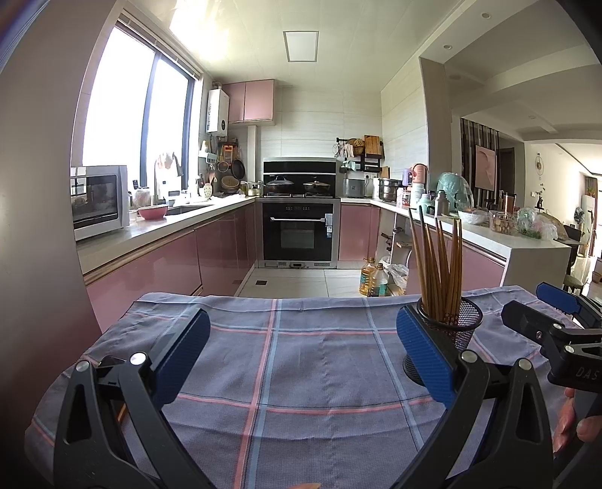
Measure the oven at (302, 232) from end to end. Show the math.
Real size ≈ 86.2 cm
Endpoints: (257, 232), (338, 232)
Size in the image = 338 − 257 = 81 px
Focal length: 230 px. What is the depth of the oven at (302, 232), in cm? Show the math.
Distance from the camera = focal length × real size ÷ size in the image = 230 × 86.2 ÷ 81 = 244.8 cm
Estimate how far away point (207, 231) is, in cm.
123.5
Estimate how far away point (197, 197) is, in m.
2.134
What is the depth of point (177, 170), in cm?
130.1
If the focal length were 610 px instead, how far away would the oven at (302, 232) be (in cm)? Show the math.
Distance from the camera = focal length × real size ÷ size in the image = 610 × 86.2 ÷ 81 = 649.2 cm
